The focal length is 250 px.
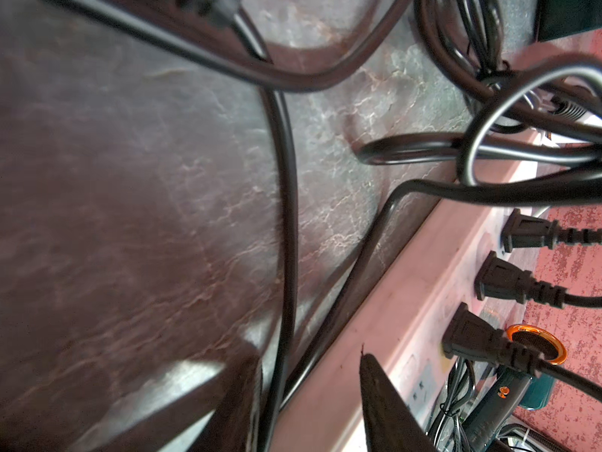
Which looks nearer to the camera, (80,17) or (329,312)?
(80,17)

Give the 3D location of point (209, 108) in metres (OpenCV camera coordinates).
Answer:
(-0.024, -0.029, 0.069)

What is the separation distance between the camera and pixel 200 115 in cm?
6.8

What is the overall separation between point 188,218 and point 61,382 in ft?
0.15

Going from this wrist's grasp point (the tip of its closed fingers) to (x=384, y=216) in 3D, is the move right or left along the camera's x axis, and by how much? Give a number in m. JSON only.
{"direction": "right", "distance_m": 0.036}

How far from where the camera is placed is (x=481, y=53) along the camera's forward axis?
0.413 ft

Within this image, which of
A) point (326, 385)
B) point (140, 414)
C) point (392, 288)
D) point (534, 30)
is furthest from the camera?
point (534, 30)

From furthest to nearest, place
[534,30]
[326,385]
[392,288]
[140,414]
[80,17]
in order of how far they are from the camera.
[534,30] > [392,288] > [326,385] > [140,414] > [80,17]

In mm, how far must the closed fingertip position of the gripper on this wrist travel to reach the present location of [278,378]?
15

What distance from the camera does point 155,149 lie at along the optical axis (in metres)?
0.06

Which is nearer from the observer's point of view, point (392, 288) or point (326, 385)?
point (326, 385)

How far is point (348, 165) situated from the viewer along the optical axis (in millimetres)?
106

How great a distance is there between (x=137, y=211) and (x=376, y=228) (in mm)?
99

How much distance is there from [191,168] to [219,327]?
4.9 cm

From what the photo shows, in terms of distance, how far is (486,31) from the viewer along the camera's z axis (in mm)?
121

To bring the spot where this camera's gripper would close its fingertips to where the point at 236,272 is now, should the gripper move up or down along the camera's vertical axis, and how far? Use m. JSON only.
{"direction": "up", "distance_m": 0.036}

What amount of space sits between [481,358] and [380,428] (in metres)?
0.09

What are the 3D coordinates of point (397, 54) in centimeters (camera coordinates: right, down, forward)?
(4.2, -7.0, 10.9)

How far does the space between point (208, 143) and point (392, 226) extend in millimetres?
103

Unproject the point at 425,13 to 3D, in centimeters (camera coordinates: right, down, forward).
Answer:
(5.2, -8.3, 10.3)

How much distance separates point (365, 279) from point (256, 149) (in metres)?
0.09

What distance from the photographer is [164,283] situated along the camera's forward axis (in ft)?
0.24

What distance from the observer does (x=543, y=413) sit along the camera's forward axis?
23.84 inches

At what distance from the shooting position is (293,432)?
0.328ft

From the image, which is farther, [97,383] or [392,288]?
[392,288]

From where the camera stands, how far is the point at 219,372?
0.09 meters

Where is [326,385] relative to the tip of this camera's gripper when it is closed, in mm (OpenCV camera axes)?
(7, 13, 12)
